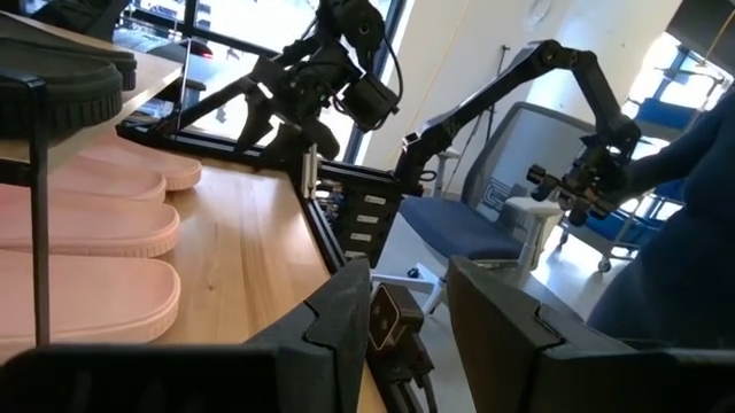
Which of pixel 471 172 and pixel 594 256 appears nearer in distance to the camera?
pixel 471 172

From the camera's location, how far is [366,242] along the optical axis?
0.784 metres

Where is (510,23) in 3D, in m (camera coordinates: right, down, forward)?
(1.041, -1.395, 2.753)

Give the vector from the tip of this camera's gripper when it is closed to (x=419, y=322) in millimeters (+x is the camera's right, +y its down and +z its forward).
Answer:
(30, 74, 198)

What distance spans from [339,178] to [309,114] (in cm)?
20.0

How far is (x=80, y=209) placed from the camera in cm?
33.5

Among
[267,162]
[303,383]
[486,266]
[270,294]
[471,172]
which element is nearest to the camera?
[303,383]

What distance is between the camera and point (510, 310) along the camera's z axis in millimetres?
72

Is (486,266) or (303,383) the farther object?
(486,266)

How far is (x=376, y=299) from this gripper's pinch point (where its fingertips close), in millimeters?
231

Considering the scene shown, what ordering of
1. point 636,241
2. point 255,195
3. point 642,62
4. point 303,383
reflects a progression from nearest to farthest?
point 303,383 → point 255,195 → point 642,62 → point 636,241

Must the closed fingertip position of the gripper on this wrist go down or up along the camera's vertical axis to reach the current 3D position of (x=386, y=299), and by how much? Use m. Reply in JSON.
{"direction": "down", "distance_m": 0.058}

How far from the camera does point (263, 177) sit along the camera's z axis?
62.4 centimetres

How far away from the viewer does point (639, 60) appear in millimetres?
2464

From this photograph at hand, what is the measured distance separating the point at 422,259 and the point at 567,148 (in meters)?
1.095

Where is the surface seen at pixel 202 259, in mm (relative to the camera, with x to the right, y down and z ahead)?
(-169, 50, 373)

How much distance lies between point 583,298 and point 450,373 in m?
1.561

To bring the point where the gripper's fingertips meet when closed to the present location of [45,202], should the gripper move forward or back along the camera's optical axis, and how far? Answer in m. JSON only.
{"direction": "forward", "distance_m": 0.054}

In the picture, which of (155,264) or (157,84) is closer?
(155,264)

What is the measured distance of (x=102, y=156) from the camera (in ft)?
1.393

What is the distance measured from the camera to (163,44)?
3.367ft

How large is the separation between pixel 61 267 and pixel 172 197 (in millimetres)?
203

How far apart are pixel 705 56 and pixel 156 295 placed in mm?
3991

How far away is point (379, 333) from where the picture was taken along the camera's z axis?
0.317 meters

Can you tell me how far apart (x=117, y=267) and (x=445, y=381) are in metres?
1.445

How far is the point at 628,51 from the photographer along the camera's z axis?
250.3 centimetres

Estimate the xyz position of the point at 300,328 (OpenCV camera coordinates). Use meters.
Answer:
(-0.012, 0.021, 0.065)
